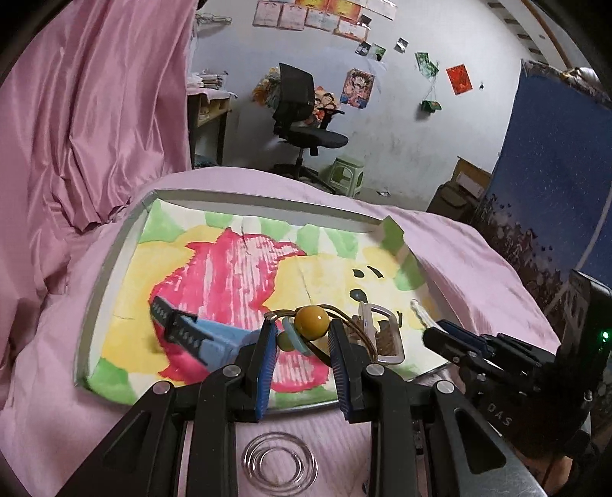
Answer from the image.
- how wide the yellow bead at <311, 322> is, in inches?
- Approx. 0.7 in.
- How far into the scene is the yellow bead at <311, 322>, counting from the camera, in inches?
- Approx. 4.4 in.
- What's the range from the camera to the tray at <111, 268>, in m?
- Approx. 0.153 m.
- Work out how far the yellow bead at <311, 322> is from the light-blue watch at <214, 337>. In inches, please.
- Approx. 2.2 in.
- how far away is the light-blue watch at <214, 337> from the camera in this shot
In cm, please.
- Approx. 12.4 cm.
